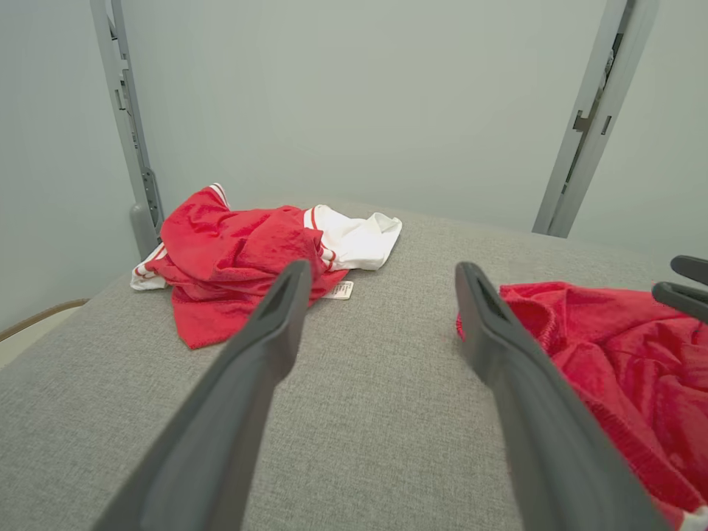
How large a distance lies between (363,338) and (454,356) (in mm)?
71

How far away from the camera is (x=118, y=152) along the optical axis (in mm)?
670

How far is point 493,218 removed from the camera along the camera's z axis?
2.530 ft

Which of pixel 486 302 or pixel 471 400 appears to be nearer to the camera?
pixel 486 302

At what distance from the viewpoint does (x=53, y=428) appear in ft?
0.741

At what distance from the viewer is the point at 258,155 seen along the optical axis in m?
0.845

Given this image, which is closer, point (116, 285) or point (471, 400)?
point (471, 400)

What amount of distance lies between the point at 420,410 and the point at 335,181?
2.176ft

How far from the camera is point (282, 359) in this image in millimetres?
83

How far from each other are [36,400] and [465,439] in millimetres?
284

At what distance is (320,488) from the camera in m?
0.201

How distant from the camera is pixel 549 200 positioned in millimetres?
723

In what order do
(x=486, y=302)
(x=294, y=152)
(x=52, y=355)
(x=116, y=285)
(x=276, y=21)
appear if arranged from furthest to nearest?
(x=294, y=152), (x=276, y=21), (x=116, y=285), (x=52, y=355), (x=486, y=302)

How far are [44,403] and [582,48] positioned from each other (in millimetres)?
833

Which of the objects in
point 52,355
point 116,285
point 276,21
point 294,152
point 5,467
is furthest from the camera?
point 294,152

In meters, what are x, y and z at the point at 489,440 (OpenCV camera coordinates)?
(0.084, 0.109, 0.221)

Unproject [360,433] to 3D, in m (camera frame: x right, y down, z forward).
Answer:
(0.004, 0.104, 0.224)

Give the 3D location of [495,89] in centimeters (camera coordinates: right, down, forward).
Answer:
(26.6, -33.1, 64.8)

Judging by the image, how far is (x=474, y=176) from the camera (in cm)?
73.9

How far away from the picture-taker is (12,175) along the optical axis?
513mm

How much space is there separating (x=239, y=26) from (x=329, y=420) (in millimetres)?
782

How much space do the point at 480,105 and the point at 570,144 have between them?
0.189 m

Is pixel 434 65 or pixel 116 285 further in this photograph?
pixel 434 65
